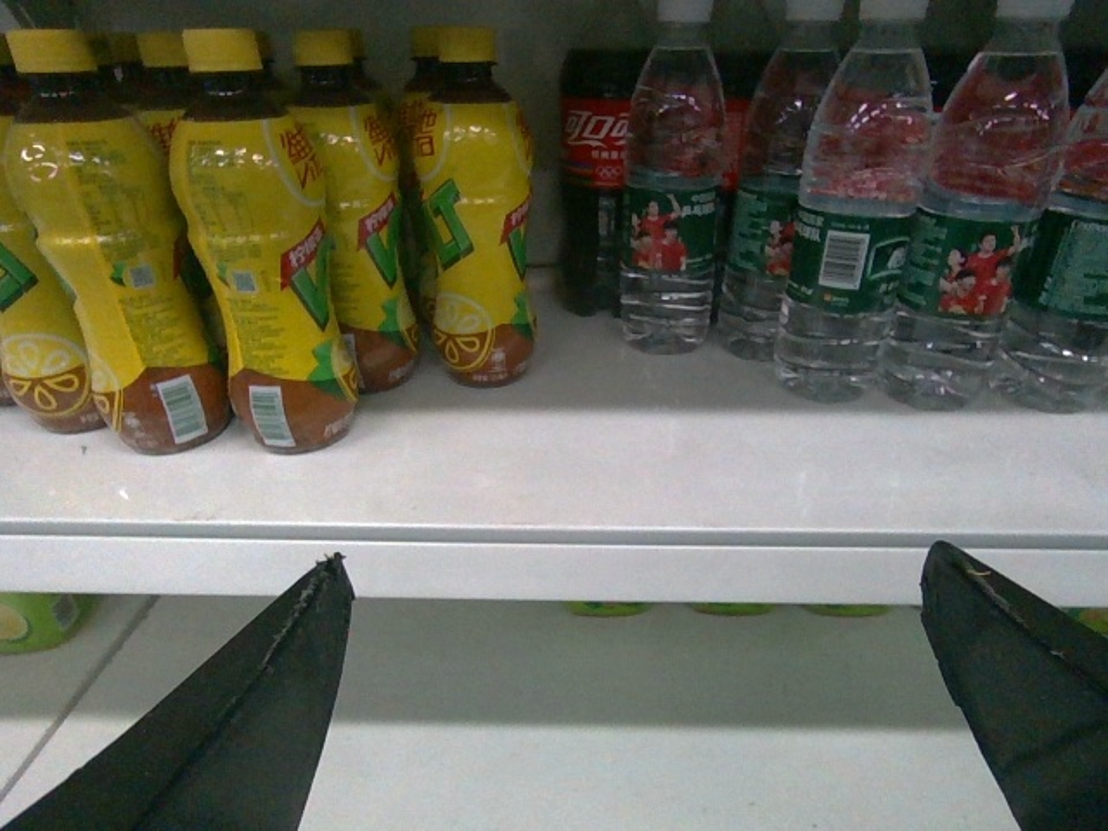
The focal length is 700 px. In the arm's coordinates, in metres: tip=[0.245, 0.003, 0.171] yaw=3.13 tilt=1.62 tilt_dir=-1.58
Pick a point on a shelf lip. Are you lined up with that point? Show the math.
Shelf lip: at (554, 565)
Going straight down, the gripper lands: below the picture
Offset right in the picture ≈ -0.016 m
Offset up in the picture ≈ 0.185 m
Picture right, in the arm's axes = (cos(yaw), sin(yaw)) = (cos(3.13), sin(3.13)) = (-1.000, 0.012)
Picture up, in the arm's axes = (-sin(yaw), cos(yaw)) = (-0.012, -1.000)
Move = offset right · picture right + offset up · picture up = -0.016 · (-1.000, 0.012) + 0.185 · (-0.012, -1.000) = (0.014, -0.185) m
New position = tip + move = (0.245, 0.003) + (0.014, -0.185) = (0.259, -0.182) m
Distance to move = √(0.014² + (-0.185)²) = 0.186 m
Lined up (within 0.02 m)? 0.186 ≥ 0.02, so no
